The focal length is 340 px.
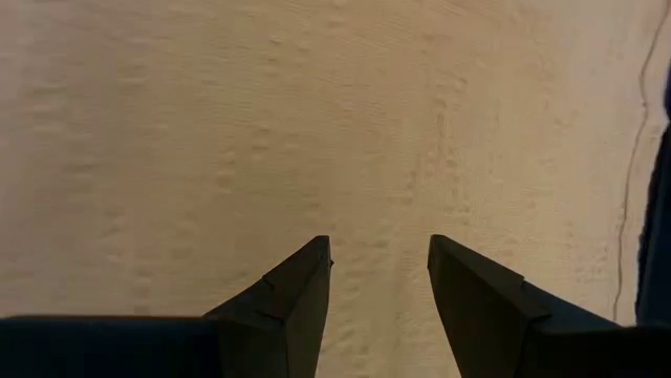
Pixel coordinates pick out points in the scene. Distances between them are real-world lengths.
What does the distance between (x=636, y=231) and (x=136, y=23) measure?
0.274 meters

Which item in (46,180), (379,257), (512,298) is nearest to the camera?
(512,298)

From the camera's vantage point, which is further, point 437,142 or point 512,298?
point 437,142

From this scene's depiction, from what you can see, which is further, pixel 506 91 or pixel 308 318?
pixel 506 91

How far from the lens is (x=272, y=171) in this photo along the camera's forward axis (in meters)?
0.120

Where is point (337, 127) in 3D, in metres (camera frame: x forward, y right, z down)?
(0.127, -0.001, -0.024)

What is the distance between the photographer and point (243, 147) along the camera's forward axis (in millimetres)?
116

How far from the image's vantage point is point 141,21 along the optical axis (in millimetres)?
102

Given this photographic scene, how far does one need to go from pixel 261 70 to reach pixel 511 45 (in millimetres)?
118

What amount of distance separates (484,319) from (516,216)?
4.53 inches

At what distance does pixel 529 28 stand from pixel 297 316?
0.565 feet

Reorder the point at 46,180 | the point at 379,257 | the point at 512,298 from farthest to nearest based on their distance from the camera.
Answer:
the point at 379,257
the point at 46,180
the point at 512,298

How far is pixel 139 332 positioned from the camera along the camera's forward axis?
35mm

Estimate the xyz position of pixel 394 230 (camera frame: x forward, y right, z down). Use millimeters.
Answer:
(140, 23, 16)

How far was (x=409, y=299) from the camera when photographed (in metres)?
0.148

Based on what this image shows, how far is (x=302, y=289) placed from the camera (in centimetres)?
7.0

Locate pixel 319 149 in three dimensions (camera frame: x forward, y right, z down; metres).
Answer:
(0.125, -0.007, -0.016)

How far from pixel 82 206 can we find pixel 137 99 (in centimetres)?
3.6

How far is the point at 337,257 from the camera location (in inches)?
5.24

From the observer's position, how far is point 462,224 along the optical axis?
0.155m

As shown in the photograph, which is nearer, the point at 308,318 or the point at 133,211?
the point at 308,318

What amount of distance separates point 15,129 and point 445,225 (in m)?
0.153

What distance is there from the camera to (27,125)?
94mm
